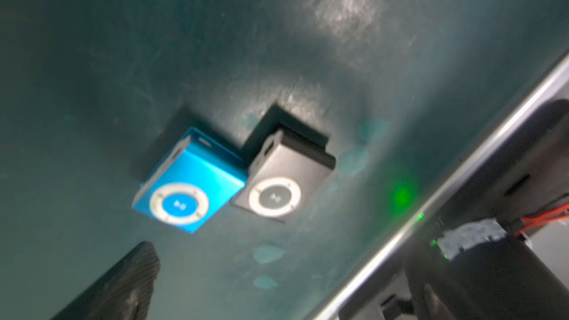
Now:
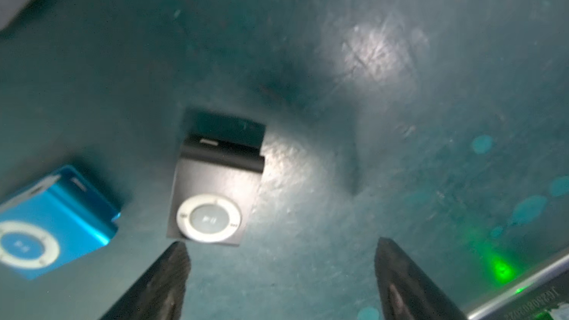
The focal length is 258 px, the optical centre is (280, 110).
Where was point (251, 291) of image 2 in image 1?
hidden
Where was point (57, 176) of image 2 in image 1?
moved
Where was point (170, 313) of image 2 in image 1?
on the gripper
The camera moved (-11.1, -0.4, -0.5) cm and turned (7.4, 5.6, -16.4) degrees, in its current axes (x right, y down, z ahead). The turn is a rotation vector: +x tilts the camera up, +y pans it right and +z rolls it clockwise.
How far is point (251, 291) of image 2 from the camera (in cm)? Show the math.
Match in image 1: hidden, so can't triangulate
Estimated depth ≈ 13.1 cm
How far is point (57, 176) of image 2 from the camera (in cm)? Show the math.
Match in image 1: it moved, so can't triangulate
Estimated depth ≈ 9.0 cm
